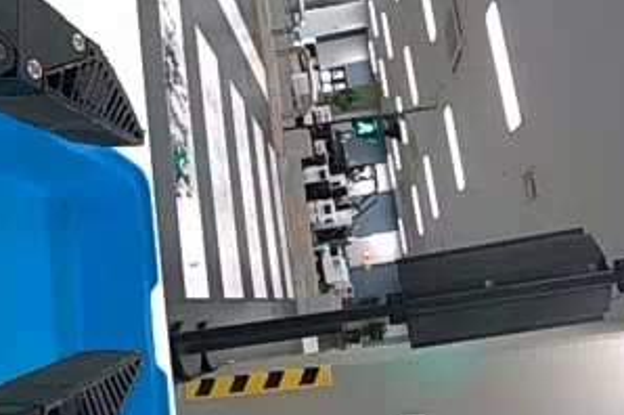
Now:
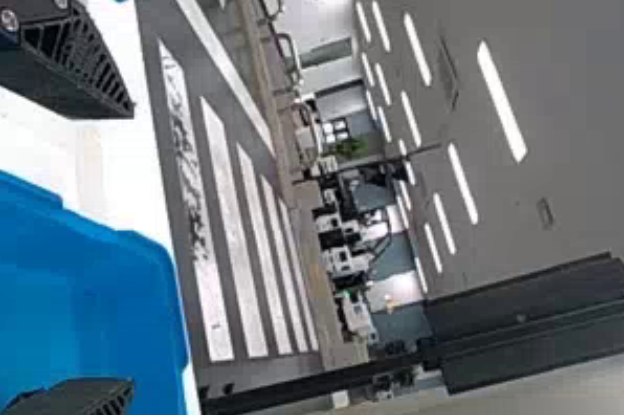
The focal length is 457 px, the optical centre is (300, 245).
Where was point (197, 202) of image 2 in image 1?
[184, 138]
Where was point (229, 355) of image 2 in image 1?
[204, 293]
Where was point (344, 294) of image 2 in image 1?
[324, 247]
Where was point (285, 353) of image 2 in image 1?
[261, 297]
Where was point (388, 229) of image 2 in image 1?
[375, 187]
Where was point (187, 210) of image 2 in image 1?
[173, 145]
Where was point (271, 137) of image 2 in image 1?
[265, 78]
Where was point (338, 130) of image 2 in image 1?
[335, 80]
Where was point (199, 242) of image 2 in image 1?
[184, 179]
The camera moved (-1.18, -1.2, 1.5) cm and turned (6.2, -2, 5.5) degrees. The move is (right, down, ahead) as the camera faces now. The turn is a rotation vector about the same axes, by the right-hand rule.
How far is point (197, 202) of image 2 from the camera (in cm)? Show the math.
Match in image 1: (184, 138)
Lens distortion: small
With the camera's turn undone = (184, 138) rotated by (-6.2, 2, -5.5) degrees = (196, 200)
Shift in y = 200 - 202 = -2 px, too small to triangulate
Depth: about 306.0 cm
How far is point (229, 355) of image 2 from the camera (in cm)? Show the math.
Match in image 1: (204, 293)
Lens distortion: small
With the camera's turn undone = (204, 293) rotated by (-6.2, 2, -5.5) degrees = (226, 352)
Shift in x = 226 - 229 = -3 px, too small to triangulate
Depth: about 291.8 cm
